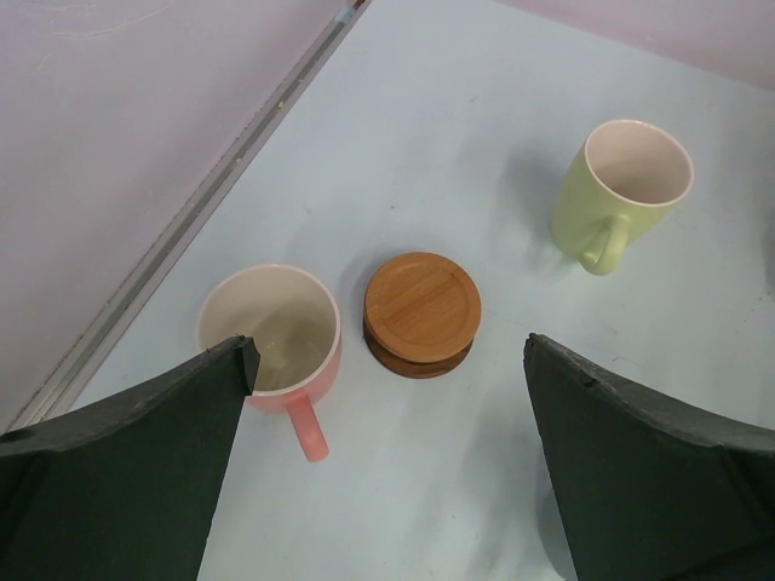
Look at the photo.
**Question:** If the arm must grab whichever item is horizontally nearer the left edge of the image, which does it take, the yellow-green mug seen at (631, 172) or the pink mug seen at (279, 305)?
**Answer:** the pink mug

**Question:** Suppose the image is cut down the middle and the two halves trade places. Would the yellow-green mug seen at (631, 172) then sit in the left-hand half?
**Answer:** yes

**Question:** In a NumPy image array indexed as img[row, col] with row 0 at the top, is the row index of the yellow-green mug seen at (631, 172) larger than that of the pink mug seen at (279, 305)?
**Answer:** no

